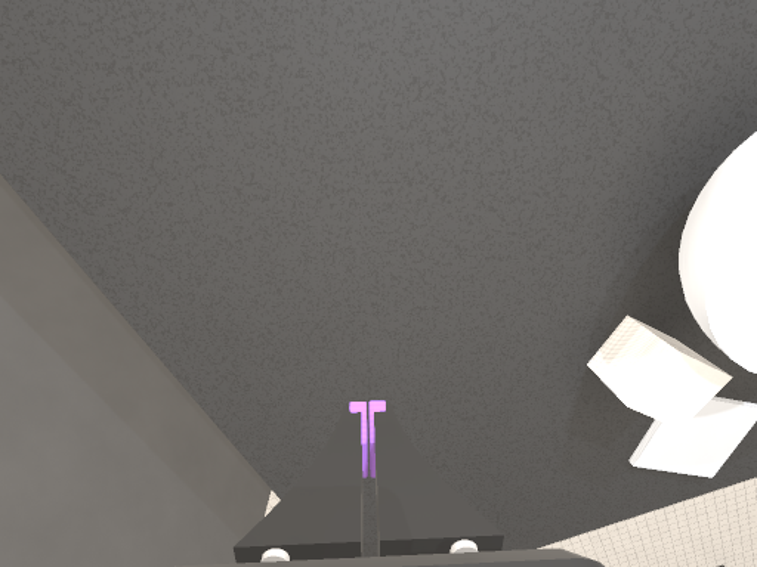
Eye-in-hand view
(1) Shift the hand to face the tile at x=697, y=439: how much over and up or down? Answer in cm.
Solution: Right: 23.4 cm, down: 10.9 cm
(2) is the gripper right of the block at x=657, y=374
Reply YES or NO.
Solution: NO
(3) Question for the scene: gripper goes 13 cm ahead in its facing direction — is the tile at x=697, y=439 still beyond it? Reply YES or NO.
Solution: NO
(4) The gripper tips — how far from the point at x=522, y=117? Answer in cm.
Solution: ~15.8 cm
